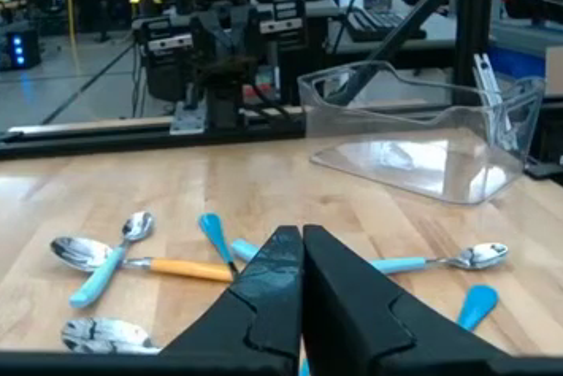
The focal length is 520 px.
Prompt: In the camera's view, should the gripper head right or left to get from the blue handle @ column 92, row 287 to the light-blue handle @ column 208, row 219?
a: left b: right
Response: b

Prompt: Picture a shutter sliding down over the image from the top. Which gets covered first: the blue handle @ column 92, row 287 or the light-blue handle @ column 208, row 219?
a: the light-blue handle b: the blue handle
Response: a

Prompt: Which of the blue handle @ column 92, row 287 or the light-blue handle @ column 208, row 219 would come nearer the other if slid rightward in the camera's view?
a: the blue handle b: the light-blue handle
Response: a

